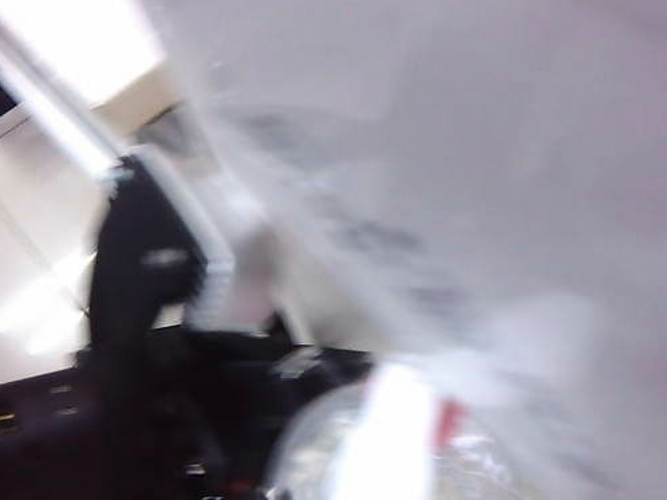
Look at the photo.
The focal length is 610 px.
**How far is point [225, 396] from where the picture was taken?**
Approximately 202 millimetres.

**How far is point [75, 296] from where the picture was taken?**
Approximately 1151 millimetres.

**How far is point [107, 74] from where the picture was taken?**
Approximately 284 millimetres.

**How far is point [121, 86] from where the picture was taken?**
Approximately 279 millimetres.

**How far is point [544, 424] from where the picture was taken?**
Approximately 101 millimetres.

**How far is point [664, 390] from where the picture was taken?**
Approximately 67 millimetres.

